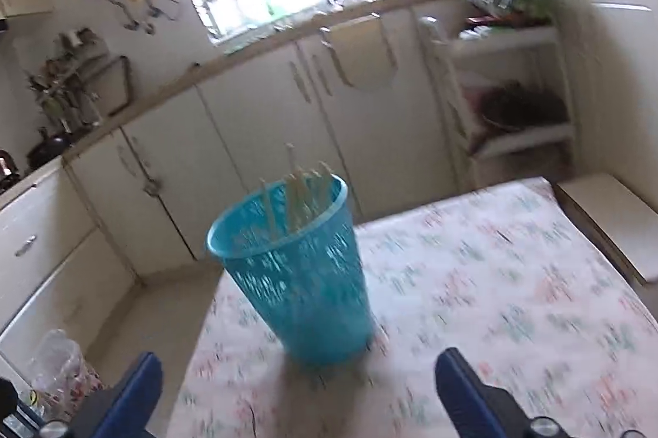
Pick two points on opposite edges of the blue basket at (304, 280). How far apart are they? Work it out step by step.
Physical span ≈ 11.0 cm
Opposite edges: (241, 289), (360, 264)
Span in the image = √((360 - 241)² + (289 - 264)²) = 122 px
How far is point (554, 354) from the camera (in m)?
0.252
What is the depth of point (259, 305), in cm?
31.9
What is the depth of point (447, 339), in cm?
32.6
